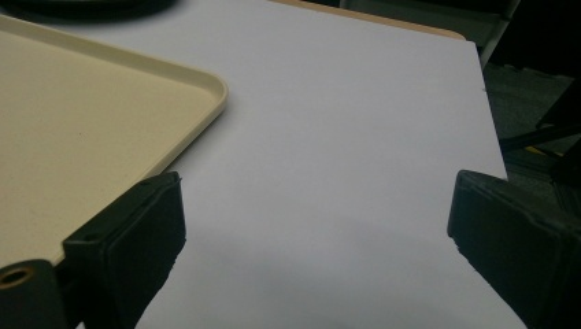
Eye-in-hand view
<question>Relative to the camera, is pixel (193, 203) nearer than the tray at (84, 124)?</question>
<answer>yes</answer>
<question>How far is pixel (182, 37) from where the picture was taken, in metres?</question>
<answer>That's 0.318 m.</answer>
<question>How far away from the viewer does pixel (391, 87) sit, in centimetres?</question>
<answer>28.6 cm.</answer>
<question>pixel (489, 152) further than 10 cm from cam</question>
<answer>yes</answer>
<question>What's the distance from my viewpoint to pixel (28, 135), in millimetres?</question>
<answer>Roughly 196 mm.</answer>
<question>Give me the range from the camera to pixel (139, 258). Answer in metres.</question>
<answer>Roughly 0.066 m.</answer>
